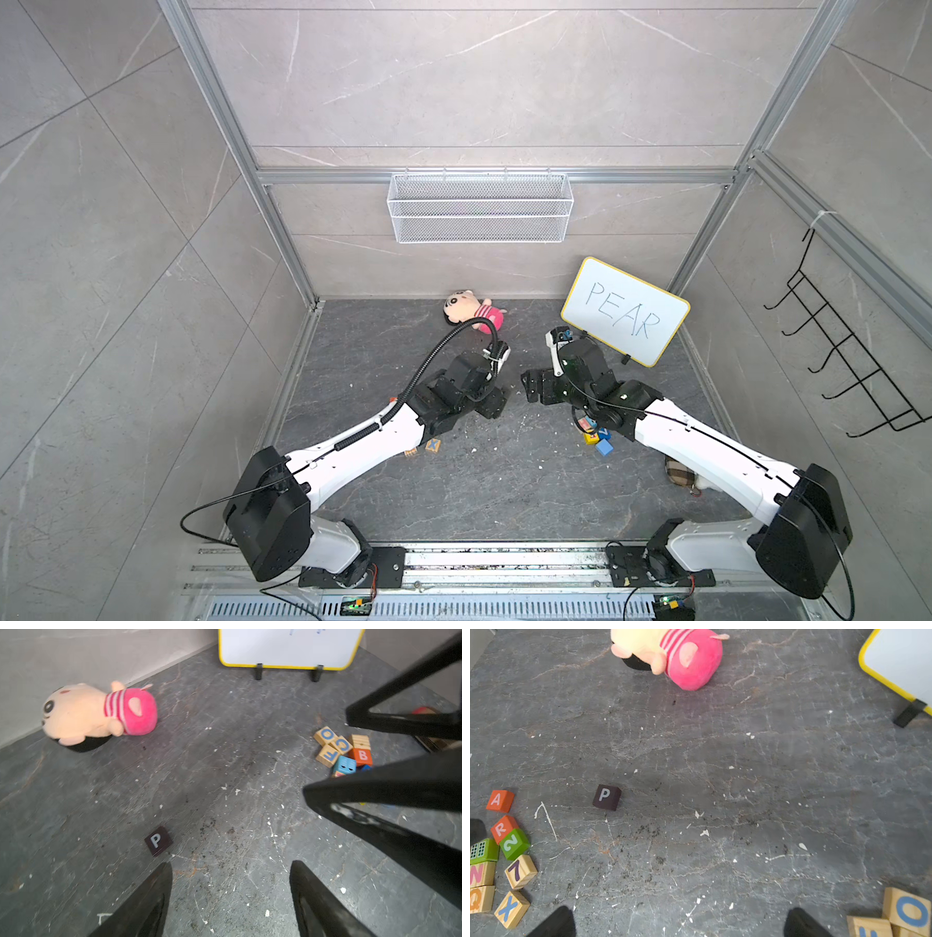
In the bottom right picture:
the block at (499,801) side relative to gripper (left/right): left
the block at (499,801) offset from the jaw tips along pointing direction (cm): 24
